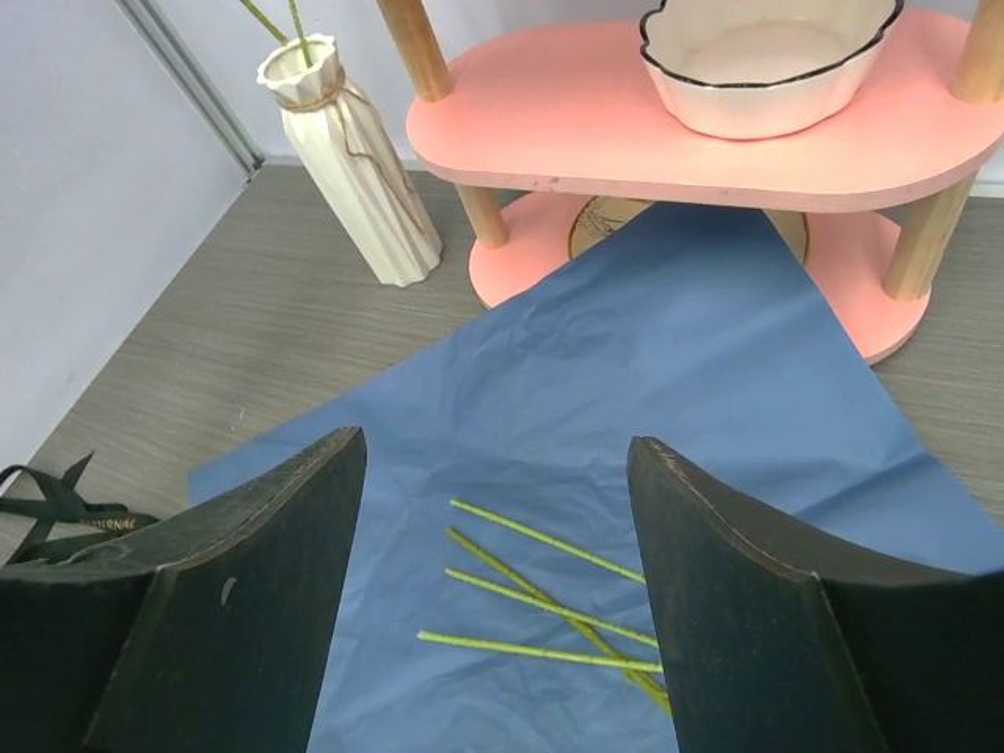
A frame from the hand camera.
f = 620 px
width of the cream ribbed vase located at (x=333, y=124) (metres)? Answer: 0.075
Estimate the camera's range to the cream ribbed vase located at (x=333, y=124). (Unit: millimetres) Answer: 504
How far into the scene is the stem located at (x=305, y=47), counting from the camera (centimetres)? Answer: 49.8
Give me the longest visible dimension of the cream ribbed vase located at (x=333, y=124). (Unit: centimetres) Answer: 24.3
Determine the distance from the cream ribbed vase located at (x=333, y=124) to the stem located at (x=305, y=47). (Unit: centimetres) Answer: 6.5
